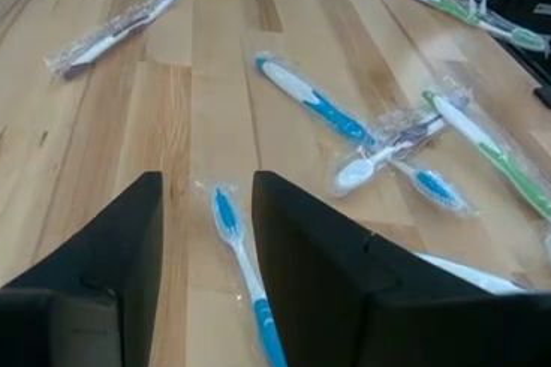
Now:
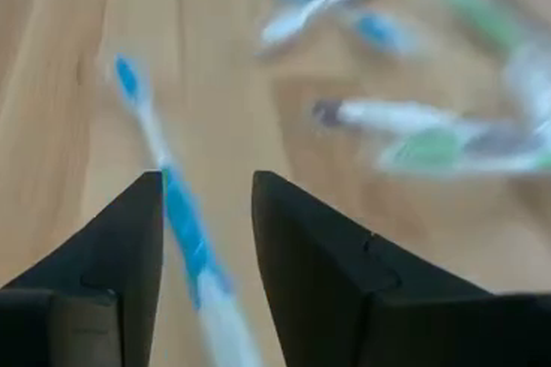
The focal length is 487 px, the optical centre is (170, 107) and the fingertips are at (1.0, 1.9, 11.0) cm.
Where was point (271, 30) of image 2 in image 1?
[344, 175]
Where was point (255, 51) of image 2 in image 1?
[330, 191]
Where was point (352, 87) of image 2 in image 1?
[415, 240]
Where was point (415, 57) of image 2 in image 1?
[467, 216]
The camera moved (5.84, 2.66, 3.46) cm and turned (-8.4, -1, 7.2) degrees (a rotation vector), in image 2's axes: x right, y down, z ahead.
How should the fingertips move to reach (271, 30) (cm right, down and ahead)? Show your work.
Match in image 1: (344, 175)
Lens distortion: small
Without the rotation = (344, 175) rotated by (8.4, 1, -7.2) degrees = (355, 81)
Disparity in x = 355 - 271 = 84 px
Pixels from centre = 355 - 170 = 185 px
Depth = (focal length * move right - pixels from centre * move ahead) / disparity = (487 * 5.84 - 185 * 3.46) / 84 = (2844.08 - 640.1) / 84 = 2203.98 / 84 = 26.2 cm
Right of the camera = (x - centre x) * depth / focal length = (271 - 170) * 26.2 / 487 = 5.4 cm
Down from the camera = (y - centre y) * depth / focal length = (30 - 107) * 26.2 / 487 = -4.1 cm
Offset = (right, down, depth) - fingertips = (5.4, -4.1, 26.2) - (1.0, 1.9, 11.0) = (4.4, -6.0, 15.2) cm
Is that point where the fingertips would close? no
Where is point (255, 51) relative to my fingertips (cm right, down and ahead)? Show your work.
Match in image 1: (330, 191)
Lens distortion: small
Without the rotation = (330, 191) rotated by (8.4, 1, -7.2) degrees = (342, 98)
Disparity in x = 342 - 255 = 87 px
Pixels from centre = 342 - 170 = 172 px
Depth = (focal length * move right - pixels from centre * move ahead) / disparity = (487 * 5.84 - 172 * 3.46) / 87 = (2844.08 - 595.12) / 87 = 2248.96 / 87 = 25.9 cm
Right of the camera = (x - centre x) * depth / focal length = (255 - 170) * 25.9 / 487 = 4.5 cm
Down from the camera = (y - centre y) * depth / focal length = (51 - 107) * 25.9 / 487 = -3.0 cm
Offset = (right, down, depth) - fingertips = (4.5, -3.0, 25.9) - (1.0, 1.9, 11.0) = (3.5, -4.9, 14.9) cm
Is that point where the fingertips would close? no
